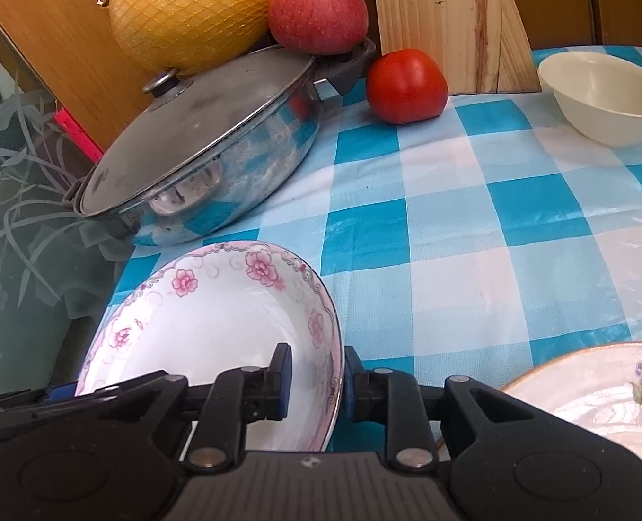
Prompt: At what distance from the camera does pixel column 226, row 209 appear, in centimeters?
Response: 25.0 cm

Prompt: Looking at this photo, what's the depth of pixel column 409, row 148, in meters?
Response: 0.263 m

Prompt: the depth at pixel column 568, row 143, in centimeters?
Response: 20.4 cm

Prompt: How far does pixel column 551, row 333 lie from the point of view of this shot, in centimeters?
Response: 13.7 cm

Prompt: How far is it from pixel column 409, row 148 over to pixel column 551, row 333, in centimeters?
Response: 17.9 cm

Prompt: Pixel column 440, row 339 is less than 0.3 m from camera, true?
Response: yes

